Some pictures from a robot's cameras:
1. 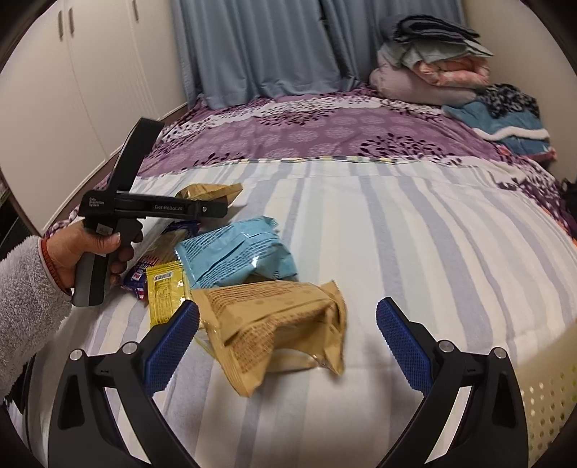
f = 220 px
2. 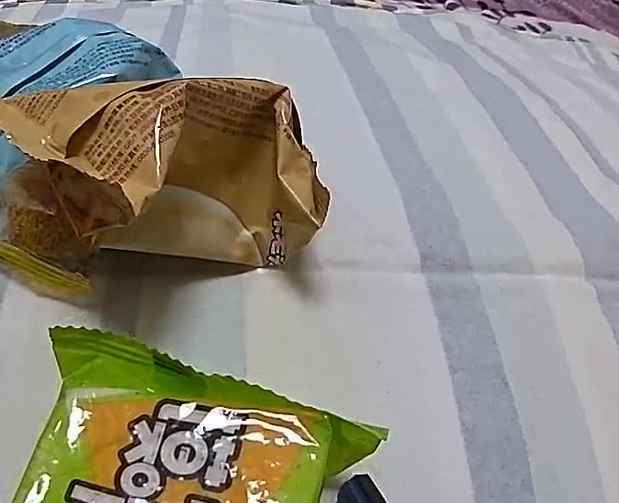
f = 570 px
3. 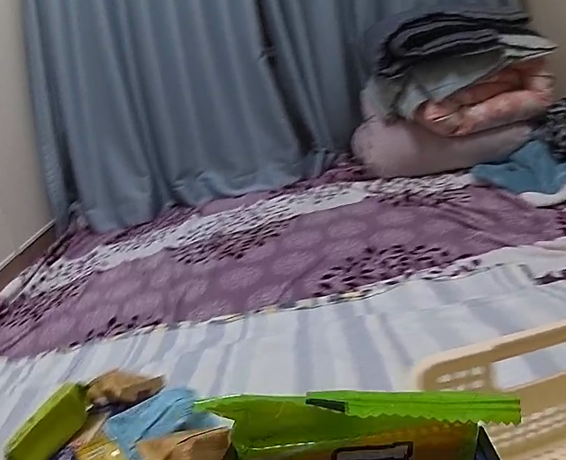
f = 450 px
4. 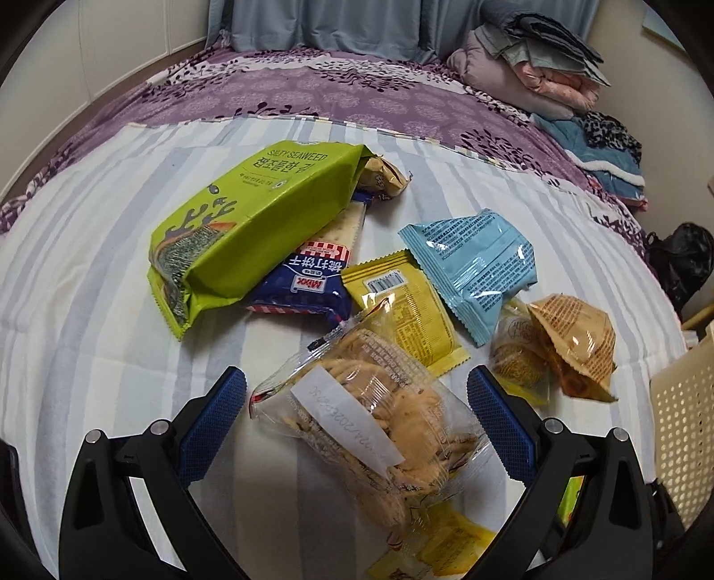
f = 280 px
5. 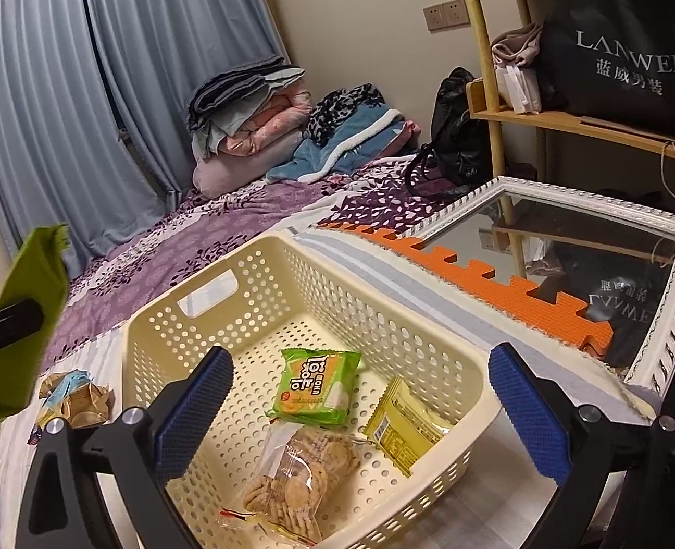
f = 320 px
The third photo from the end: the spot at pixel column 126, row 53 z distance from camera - 147.7 centimeters
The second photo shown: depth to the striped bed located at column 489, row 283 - 17.6 centimeters
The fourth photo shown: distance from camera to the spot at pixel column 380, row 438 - 8.7 centimeters
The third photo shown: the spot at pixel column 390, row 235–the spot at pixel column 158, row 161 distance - 96.4 centimeters
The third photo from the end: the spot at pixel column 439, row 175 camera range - 136.0 centimeters
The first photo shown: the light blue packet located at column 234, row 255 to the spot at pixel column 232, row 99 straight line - 130.0 centimeters
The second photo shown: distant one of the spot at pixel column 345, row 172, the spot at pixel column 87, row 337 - The spot at pixel column 345, row 172
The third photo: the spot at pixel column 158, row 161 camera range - 160.8 centimeters
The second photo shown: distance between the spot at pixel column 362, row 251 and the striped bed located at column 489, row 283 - 4.3 centimeters
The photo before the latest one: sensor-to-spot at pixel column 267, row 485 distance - 10.2 centimeters
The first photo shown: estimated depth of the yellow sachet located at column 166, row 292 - 18.0 centimeters
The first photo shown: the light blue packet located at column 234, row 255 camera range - 18.0 centimeters
